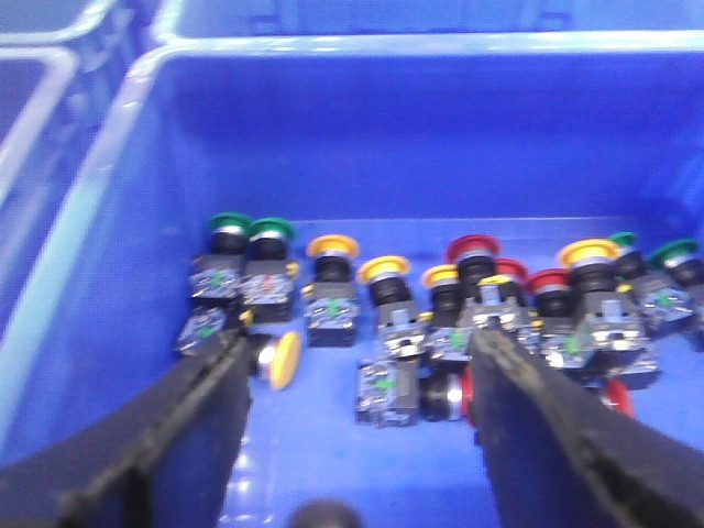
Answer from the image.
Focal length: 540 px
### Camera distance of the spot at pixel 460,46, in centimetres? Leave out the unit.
35.1

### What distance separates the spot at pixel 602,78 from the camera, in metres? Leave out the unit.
0.364

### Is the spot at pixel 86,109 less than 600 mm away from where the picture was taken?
Yes

